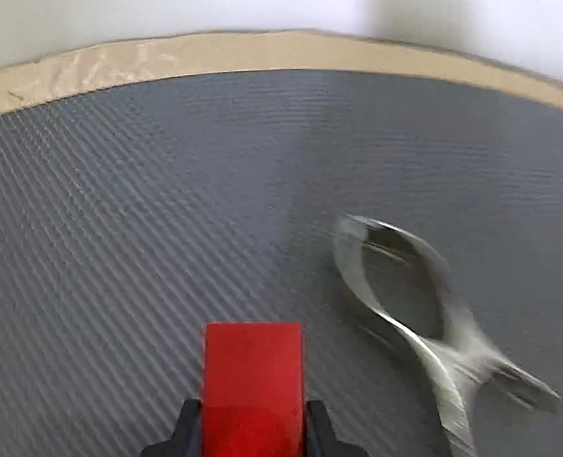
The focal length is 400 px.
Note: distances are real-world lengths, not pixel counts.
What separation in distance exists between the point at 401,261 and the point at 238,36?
0.21m

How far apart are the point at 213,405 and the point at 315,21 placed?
31.7 cm

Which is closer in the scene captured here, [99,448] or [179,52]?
[99,448]

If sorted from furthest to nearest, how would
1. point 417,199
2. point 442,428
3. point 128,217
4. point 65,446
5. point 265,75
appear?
point 265,75, point 417,199, point 128,217, point 442,428, point 65,446

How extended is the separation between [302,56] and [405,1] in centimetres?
13.3

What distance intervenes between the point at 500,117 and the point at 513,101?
0.04m

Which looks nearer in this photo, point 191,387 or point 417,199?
point 191,387

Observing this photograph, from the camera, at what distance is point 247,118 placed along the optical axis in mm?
223

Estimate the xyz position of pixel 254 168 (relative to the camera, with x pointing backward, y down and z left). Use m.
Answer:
(-0.202, -0.031, 0.014)

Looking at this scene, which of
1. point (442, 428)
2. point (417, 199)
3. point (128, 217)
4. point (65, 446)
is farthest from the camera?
point (417, 199)

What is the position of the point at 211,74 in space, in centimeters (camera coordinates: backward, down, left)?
(-24.3, -10.1, 4.3)

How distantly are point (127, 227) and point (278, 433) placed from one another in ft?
0.38

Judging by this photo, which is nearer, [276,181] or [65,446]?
[65,446]

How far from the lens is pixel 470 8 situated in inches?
12.65

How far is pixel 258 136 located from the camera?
215 millimetres

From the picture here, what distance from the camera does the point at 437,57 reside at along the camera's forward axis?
0.33m

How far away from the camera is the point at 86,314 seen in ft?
0.48

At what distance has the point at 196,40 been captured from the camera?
269 millimetres

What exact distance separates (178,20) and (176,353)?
258 mm

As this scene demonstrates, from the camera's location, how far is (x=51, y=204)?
17.5cm

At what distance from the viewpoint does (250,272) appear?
16.8 centimetres

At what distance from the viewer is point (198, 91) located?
0.23 m

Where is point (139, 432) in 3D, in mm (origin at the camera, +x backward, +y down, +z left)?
(-125, 73, 52)
